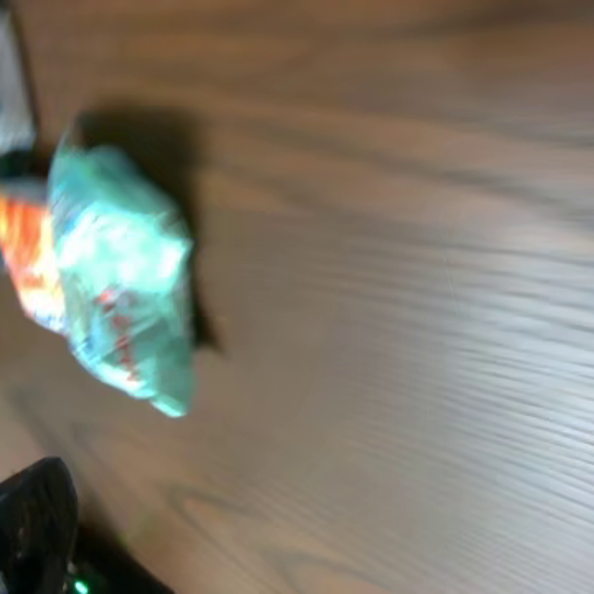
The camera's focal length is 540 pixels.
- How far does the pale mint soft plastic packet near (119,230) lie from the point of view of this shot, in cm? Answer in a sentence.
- The pale mint soft plastic packet near (119,230) appears at a camera distance of 19.4 cm.
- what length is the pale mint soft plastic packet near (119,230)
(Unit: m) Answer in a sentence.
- Measured end to end, the pale mint soft plastic packet near (119,230) is approximately 0.100 m.
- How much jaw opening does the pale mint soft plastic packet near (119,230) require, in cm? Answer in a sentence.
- The width of the pale mint soft plastic packet near (119,230) is 5.4 cm.
